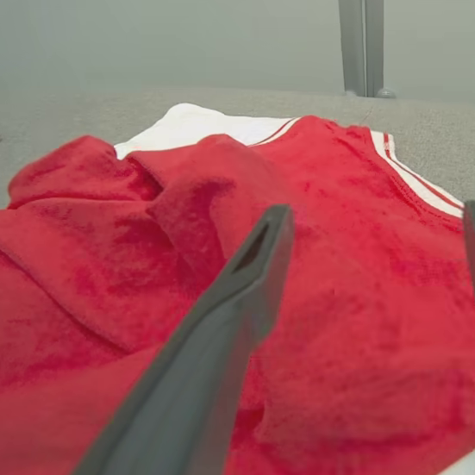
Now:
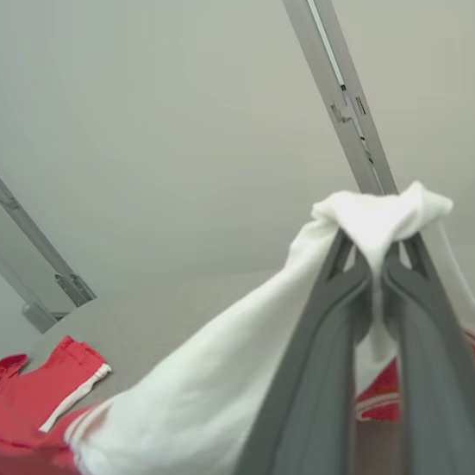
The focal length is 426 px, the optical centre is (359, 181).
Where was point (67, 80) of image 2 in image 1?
out of view
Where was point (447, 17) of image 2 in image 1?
out of view
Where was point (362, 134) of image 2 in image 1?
out of view
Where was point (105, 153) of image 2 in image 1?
out of view
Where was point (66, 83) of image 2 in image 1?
out of view
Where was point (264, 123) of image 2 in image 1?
out of view
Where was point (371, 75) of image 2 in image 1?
out of view
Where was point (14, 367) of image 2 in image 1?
out of view
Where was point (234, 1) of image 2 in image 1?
out of view
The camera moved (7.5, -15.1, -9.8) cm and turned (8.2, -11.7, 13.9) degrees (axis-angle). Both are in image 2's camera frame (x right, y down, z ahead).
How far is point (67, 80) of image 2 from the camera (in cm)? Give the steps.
Match in image 1: out of view, so can't triangulate
Estimated depth ≈ 89.6 cm
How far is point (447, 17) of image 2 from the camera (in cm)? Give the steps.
Match in image 1: out of view, so can't triangulate
Estimated depth ≈ 67.1 cm
